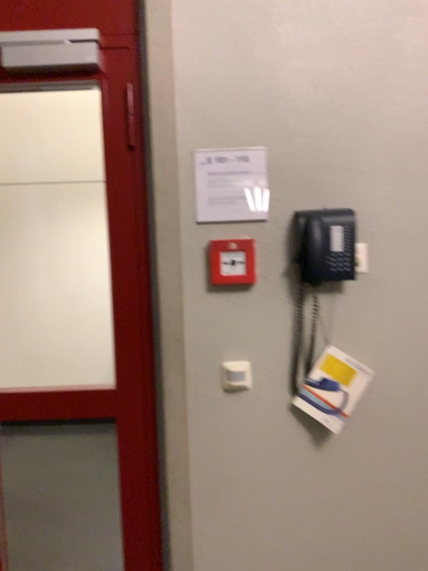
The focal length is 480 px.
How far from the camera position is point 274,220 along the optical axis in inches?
56.8

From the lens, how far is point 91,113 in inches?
161

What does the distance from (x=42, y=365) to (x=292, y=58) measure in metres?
3.62

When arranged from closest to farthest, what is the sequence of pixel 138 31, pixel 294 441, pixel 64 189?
pixel 138 31 < pixel 294 441 < pixel 64 189

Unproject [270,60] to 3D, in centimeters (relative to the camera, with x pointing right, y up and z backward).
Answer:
(17, 64, -141)

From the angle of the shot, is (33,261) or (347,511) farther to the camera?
(33,261)

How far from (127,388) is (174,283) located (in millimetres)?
382

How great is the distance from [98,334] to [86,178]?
1377mm

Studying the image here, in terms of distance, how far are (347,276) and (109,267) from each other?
2.40ft

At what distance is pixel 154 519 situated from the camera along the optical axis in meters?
1.54

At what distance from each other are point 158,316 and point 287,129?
68 centimetres

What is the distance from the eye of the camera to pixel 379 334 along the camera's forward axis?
147cm

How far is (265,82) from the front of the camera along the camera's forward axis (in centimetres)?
141

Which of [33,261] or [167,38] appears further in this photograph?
[33,261]

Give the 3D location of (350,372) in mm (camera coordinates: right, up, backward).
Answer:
(407, -277, -1426)

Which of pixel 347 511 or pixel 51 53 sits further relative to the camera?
pixel 347 511

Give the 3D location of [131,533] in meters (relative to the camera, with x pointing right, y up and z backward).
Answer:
(-0.27, -0.83, -1.56)

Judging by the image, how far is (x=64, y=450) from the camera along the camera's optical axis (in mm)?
3643

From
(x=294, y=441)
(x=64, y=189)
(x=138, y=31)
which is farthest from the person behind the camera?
(x=64, y=189)

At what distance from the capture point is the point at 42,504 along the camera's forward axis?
113 inches

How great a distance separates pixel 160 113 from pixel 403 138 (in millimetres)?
725

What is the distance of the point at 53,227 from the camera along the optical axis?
4.18 metres

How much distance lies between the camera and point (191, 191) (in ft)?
4.69
